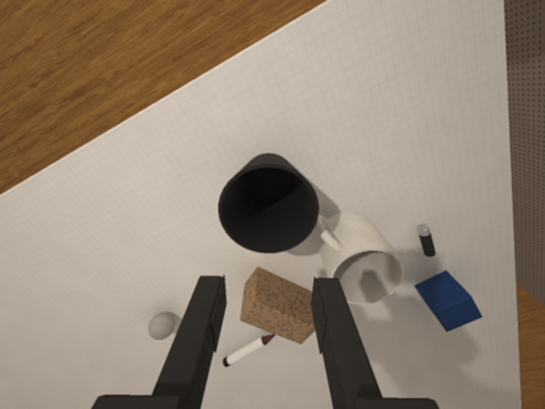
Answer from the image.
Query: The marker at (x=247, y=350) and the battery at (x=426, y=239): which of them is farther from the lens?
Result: The marker is the farther one.
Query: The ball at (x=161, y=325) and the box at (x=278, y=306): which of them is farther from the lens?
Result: The ball is the farther one.
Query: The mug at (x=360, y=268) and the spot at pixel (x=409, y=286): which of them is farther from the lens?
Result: The spot at pixel (x=409, y=286) is the farther one.
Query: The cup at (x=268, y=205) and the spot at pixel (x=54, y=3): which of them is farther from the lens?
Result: The spot at pixel (x=54, y=3) is the farther one.
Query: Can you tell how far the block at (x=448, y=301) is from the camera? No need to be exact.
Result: Estimated at 33 centimeters.
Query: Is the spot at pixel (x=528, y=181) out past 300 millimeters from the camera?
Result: Yes.
